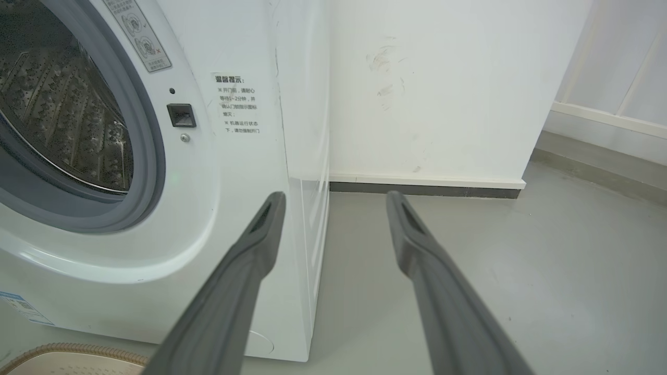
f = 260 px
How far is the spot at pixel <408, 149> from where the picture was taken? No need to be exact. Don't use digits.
thirty-four inches
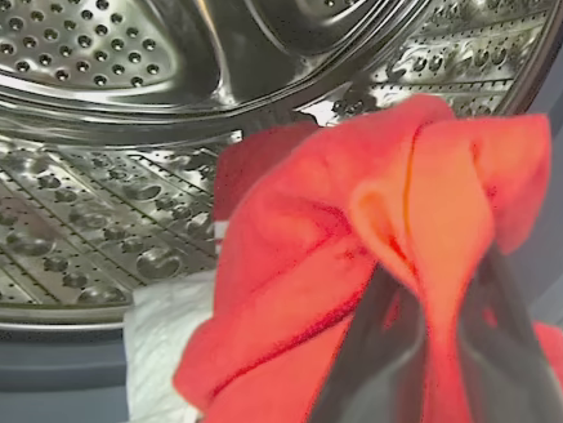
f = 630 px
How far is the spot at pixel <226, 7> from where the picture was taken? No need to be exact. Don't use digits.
twenty-one inches
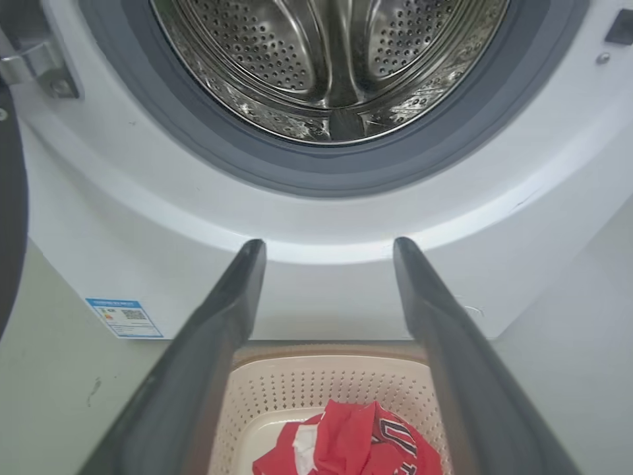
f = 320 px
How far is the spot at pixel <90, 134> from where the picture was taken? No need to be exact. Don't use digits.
eleven inches
